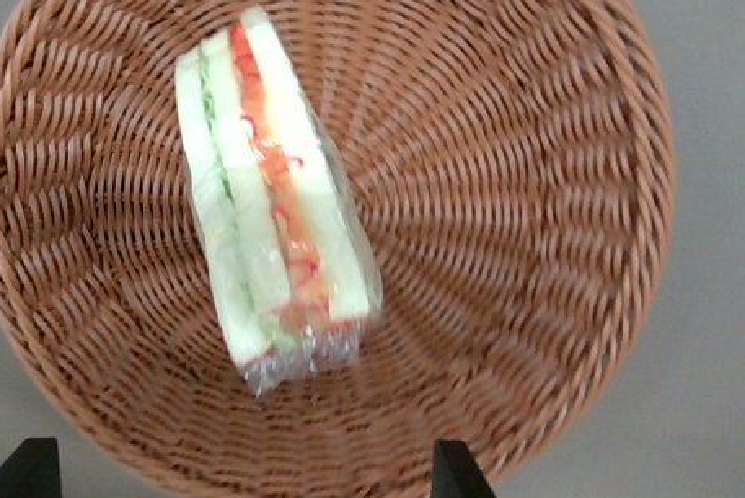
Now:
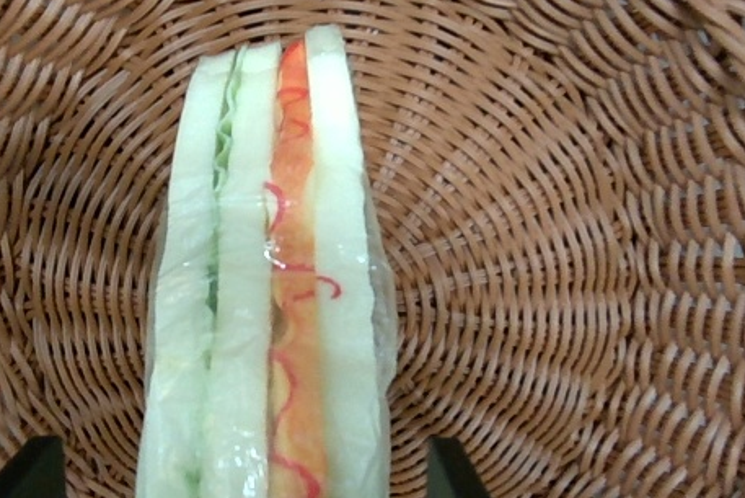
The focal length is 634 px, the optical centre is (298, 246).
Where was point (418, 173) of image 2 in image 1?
[352, 89]
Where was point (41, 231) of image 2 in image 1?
[107, 214]
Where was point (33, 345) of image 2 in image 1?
[125, 298]
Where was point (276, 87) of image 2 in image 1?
[231, 57]
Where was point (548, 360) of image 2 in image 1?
[488, 191]
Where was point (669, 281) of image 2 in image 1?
[554, 108]
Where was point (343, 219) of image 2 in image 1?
[293, 120]
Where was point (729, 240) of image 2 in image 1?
[573, 61]
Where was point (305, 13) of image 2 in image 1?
[239, 4]
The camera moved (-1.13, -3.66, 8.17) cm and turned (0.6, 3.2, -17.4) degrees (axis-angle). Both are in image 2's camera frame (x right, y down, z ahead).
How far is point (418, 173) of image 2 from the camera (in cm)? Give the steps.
Match in image 1: (352, 89)
Lens distortion: small
With the camera's turn undone = (352, 89) rotated by (-0.6, -3.2, 17.4) degrees = (360, 115)
Shift in x = 360 - 418 = -58 px
Pixels from centre = 360 - 298 = 62 px
Depth = (focal length × move right - pixels from centre × move ahead) / shift = (634 × (-1.13) - 62 × 8.17) / (-58) = (-716.42 - 506.54) / (-58) = -1222.96 / (-58) = 21.1 cm
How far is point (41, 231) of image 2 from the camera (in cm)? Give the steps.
Match in image 1: (107, 214)
Lens distortion: small
With the camera's turn undone = (107, 214) rotated by (-0.6, -3.2, 17.4) degrees = (86, 158)
Shift in y = 158 - 231 = -73 px
Pixels from centre = 158 - 246 = -88 px
Depth = (focal length × move down - pixels from centre × move ahead) / shift = (634 × (-3.66) - (-88) × 8.17) / (-73) = (-2320.44 - (-718.96)) / (-73) = -1601.48 / (-73) = 21.9 cm
